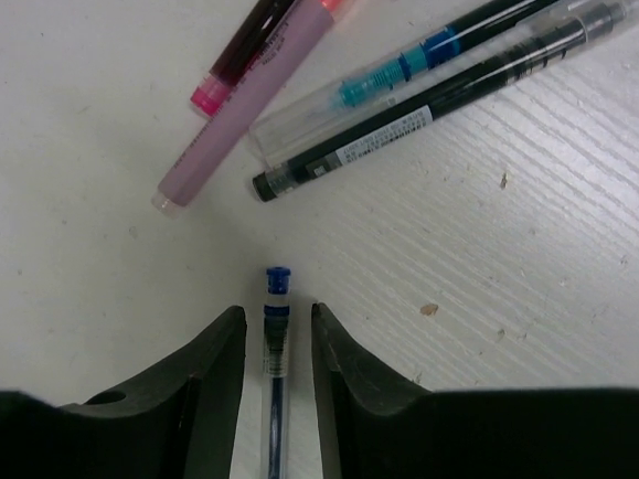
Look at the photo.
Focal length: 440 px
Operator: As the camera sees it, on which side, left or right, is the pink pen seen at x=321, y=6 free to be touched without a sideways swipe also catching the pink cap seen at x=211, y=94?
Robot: right
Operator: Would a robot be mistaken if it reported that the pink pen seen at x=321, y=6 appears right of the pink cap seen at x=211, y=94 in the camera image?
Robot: no
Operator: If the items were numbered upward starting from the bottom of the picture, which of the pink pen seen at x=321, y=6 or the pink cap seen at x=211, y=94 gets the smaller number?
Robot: the pink cap
